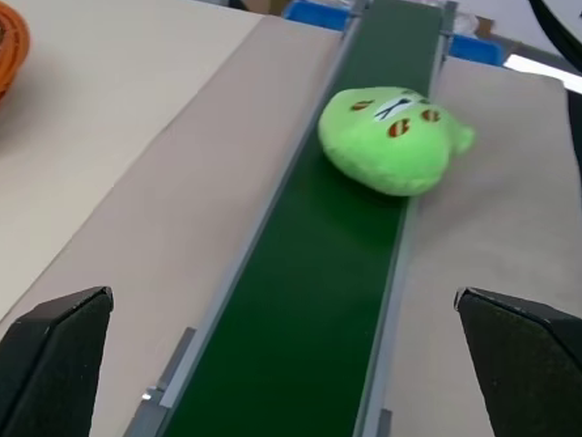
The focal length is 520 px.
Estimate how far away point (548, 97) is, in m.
0.57
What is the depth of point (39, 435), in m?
0.07
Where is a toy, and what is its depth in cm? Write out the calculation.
Position in the image: (386, 136)
Endpoints: (330, 102), (444, 172)
Size in the image = sqrt((444 - 330)^2 + (172 - 102)^2) = 134 px
Real size: about 8.9 cm
Distance = focal length * real size / size in the image = 520 * 8.9 / 134 = 34.5 cm
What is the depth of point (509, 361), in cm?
8.4
